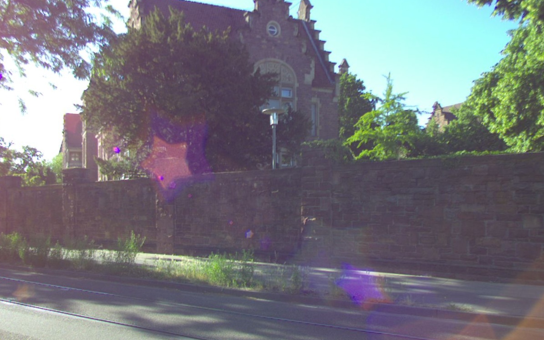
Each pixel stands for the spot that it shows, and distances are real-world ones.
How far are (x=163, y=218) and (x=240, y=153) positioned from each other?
241 inches

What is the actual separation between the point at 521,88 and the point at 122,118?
1435 cm

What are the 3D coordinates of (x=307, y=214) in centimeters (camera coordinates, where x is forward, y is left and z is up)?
(1074, -78, -102)

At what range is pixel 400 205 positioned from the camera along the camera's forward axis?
32.3ft

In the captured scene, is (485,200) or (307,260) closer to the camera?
(485,200)

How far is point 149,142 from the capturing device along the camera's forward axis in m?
22.2

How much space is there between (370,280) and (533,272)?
2.68 meters

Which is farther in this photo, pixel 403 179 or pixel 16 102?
pixel 16 102

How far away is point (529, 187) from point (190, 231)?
7930 millimetres

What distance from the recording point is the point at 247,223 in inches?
459

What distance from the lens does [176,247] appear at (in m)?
12.8

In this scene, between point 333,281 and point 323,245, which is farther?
point 323,245

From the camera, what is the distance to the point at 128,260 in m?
9.38

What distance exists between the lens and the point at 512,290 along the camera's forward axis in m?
7.95

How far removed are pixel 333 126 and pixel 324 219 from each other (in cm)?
2951

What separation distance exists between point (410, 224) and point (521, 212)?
188 cm

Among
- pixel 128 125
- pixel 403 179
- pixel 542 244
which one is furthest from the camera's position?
pixel 128 125

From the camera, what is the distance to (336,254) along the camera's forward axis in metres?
10.4

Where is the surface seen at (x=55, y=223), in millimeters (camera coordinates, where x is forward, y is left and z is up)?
(15935, 8072, -1910)

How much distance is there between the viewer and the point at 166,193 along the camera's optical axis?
42.8ft

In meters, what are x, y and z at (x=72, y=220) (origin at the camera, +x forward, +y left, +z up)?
(15.23, 7.08, -1.74)

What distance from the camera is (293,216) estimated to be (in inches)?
434

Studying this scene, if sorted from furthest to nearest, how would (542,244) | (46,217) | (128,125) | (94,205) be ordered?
(128,125) > (46,217) > (94,205) > (542,244)
